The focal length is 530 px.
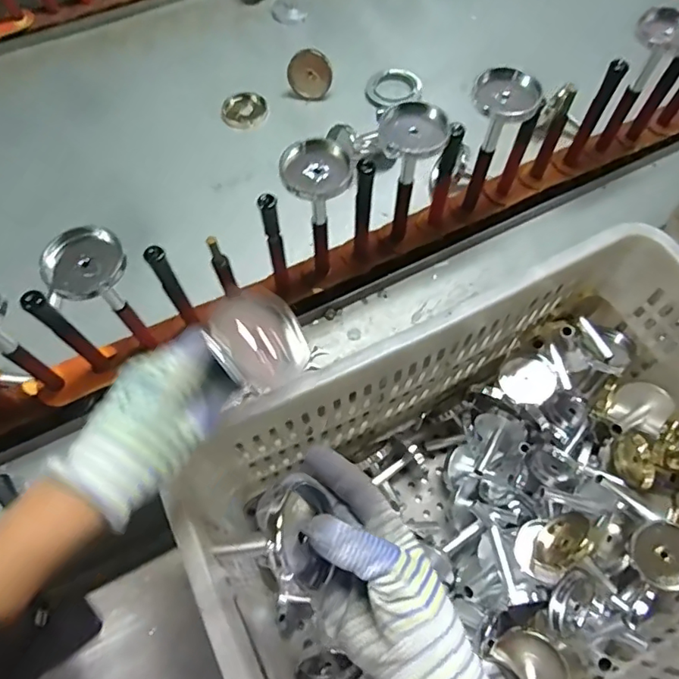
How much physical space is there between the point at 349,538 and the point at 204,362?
142mm

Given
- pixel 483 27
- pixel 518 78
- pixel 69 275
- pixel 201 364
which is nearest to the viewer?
pixel 201 364

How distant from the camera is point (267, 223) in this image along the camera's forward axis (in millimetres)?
491

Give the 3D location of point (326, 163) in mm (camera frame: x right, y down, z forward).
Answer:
(-11, -157, 471)

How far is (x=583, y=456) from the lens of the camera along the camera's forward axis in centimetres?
60.0

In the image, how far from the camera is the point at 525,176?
0.661 metres

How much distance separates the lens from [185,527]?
1.339ft

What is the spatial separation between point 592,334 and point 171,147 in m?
0.601

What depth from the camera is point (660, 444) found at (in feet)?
1.725

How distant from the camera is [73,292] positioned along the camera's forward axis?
0.417 metres

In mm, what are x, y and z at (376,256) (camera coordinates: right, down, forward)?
(43, -97, 615)

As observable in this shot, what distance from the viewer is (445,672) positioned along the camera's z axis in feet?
0.992

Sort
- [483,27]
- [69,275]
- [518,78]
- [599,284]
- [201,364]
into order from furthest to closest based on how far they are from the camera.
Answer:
[483,27]
[599,284]
[518,78]
[69,275]
[201,364]

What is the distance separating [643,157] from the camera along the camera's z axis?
0.683m

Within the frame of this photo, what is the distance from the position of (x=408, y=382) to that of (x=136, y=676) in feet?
1.533

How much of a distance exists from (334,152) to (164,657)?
59.5 cm

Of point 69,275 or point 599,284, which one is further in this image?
point 599,284

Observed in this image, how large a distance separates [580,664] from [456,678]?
26.6 centimetres

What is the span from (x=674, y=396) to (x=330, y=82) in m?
0.599

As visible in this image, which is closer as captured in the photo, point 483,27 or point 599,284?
point 599,284

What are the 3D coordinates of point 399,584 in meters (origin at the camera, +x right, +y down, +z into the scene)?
(0.035, 0.142, 0.307)

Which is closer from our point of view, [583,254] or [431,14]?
[583,254]

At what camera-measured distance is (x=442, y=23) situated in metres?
0.850
